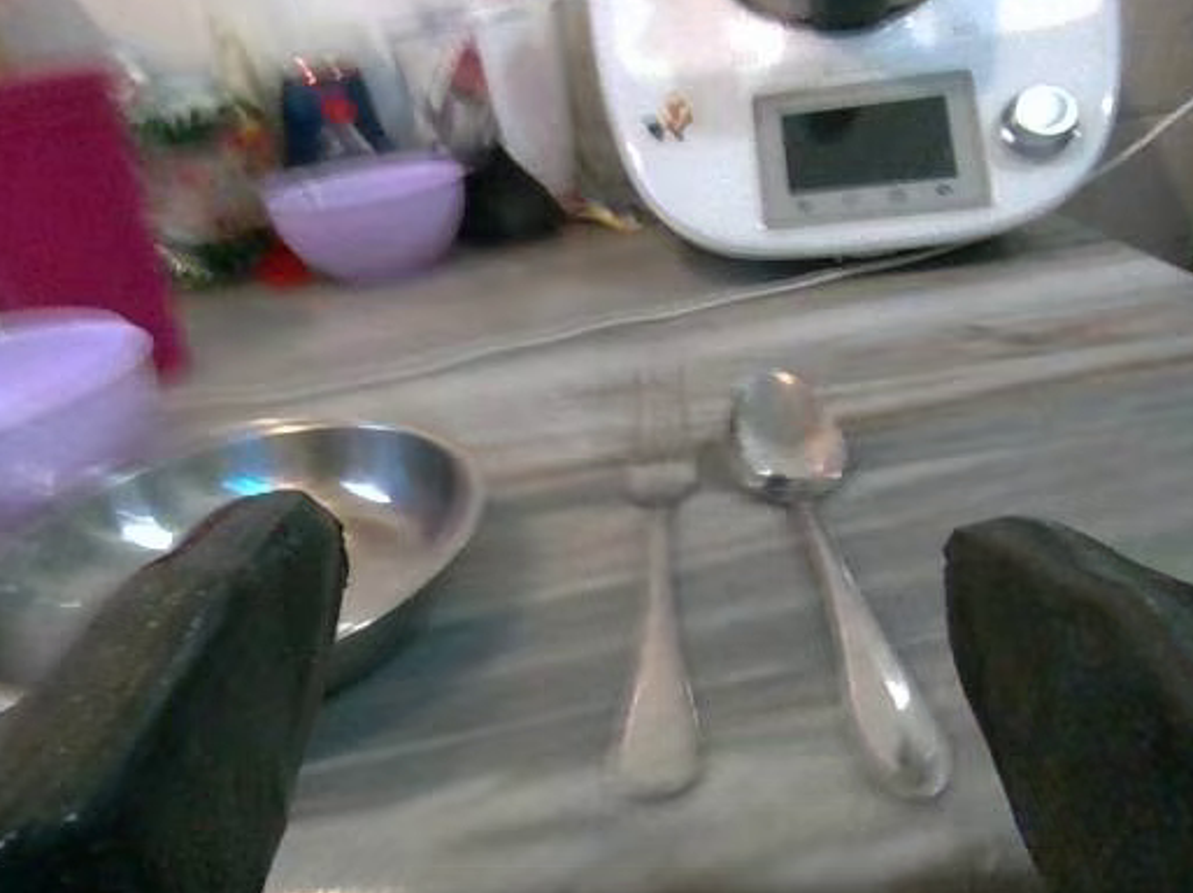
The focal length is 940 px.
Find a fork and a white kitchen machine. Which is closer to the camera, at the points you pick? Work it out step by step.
Fork: pixel (656, 638), depth ≈ 26.3 cm
White kitchen machine: pixel (861, 77), depth ≈ 53.2 cm
Comparison: 26.3 < 53.2
Closer: fork
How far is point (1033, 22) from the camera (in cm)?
52.5
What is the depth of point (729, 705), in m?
0.24
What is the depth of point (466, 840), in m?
0.21
